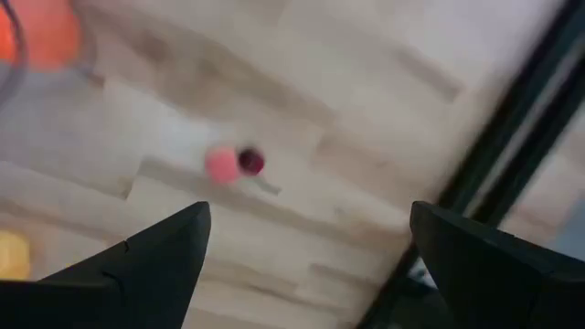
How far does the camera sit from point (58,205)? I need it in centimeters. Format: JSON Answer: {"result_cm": 23.8}
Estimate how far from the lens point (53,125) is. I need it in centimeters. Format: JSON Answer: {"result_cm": 22.1}
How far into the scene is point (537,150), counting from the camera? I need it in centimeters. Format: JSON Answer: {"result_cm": 30.3}
